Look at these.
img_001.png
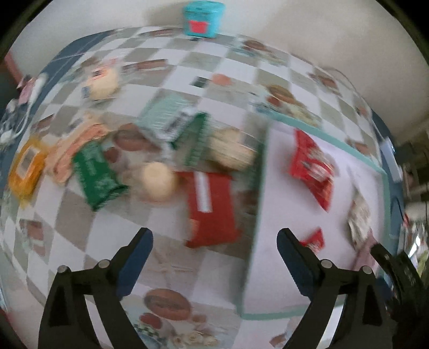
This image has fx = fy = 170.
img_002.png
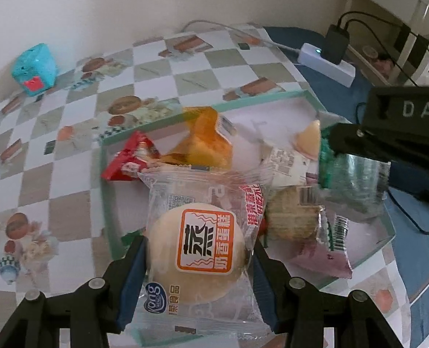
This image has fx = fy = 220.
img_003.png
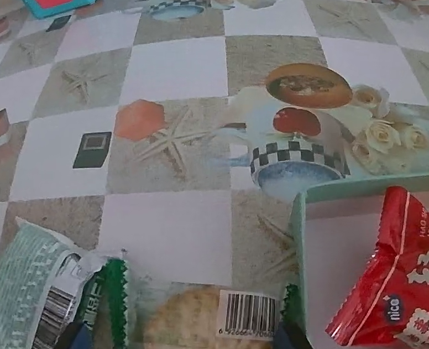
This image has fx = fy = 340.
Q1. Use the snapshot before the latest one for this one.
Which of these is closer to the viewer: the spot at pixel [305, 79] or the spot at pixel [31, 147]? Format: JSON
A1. {"answer": "spot at pixel [31, 147]"}

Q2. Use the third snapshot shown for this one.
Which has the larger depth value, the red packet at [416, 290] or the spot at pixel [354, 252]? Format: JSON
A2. {"answer": "spot at pixel [354, 252]"}

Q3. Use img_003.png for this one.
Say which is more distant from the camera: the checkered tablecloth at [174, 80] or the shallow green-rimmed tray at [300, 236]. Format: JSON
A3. {"answer": "checkered tablecloth"}

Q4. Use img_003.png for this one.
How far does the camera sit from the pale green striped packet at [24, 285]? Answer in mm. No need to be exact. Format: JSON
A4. {"answer_mm": 124}

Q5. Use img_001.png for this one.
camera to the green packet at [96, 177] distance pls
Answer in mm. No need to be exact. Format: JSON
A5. {"answer_mm": 140}

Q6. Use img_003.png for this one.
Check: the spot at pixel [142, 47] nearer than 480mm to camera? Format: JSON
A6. {"answer": true}

